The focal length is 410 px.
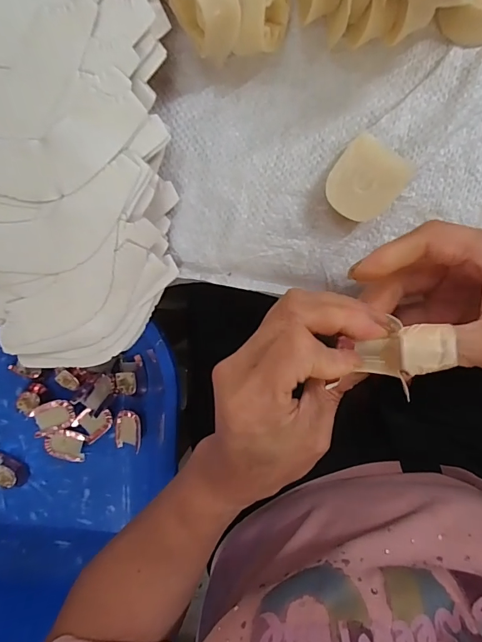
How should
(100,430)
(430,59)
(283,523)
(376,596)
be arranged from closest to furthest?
(376,596) < (430,59) < (283,523) < (100,430)

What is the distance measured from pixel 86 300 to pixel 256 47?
6.93 inches

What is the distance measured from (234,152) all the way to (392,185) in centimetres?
9.8

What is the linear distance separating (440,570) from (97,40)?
340 millimetres

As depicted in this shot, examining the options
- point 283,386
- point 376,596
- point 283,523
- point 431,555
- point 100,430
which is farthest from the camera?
point 100,430

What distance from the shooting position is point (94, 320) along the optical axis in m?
0.277

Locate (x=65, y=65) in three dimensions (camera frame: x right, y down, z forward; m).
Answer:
(-0.090, -0.132, 0.237)

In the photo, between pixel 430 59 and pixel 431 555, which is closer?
pixel 431 555

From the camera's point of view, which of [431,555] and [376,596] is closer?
[376,596]

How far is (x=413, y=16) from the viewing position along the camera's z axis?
220 millimetres

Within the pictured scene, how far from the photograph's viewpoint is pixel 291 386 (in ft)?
0.572

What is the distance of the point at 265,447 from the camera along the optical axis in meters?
0.185

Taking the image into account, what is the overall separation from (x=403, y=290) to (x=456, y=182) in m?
0.090

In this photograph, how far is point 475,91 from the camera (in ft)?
0.823

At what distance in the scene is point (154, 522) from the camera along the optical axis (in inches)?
9.80

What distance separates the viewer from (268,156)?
0.269m

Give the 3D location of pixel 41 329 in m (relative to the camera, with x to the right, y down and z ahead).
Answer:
(-0.130, 0.007, 0.283)

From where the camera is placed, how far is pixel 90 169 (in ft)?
0.807

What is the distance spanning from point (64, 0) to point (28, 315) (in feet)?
0.569

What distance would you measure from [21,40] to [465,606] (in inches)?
14.47

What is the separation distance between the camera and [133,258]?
26.3 centimetres

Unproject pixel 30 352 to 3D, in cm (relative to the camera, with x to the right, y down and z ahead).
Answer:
(-14.2, 2.3, 29.0)

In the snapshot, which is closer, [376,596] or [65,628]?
[376,596]
